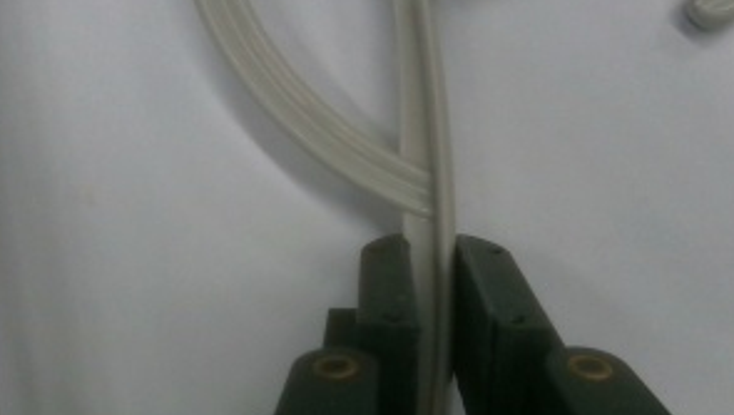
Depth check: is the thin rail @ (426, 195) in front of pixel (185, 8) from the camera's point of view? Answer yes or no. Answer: Yes
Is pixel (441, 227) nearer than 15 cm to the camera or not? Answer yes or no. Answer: Yes
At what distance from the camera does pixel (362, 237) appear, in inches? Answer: About 4 in
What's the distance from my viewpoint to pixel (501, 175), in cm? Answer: About 11 cm
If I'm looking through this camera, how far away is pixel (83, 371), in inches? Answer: About 4 in
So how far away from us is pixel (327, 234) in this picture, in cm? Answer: About 11 cm
